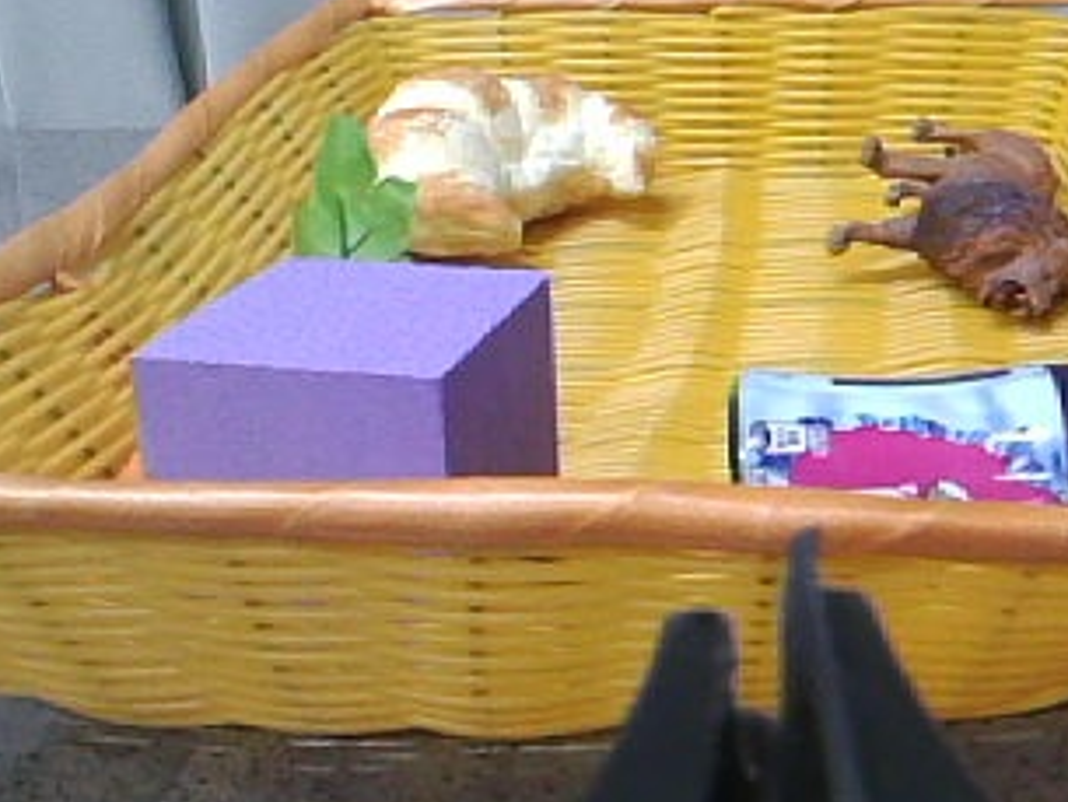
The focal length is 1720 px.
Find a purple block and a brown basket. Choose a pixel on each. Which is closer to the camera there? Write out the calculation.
Purple block: pixel (334, 365), depth: about 30.5 cm
Brown basket: pixel (1041, 611), depth: about 27.5 cm
Compare the depths: 27.5 < 30.5
Closer: brown basket
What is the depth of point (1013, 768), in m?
0.302
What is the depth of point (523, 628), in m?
0.276
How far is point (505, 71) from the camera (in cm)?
61.3
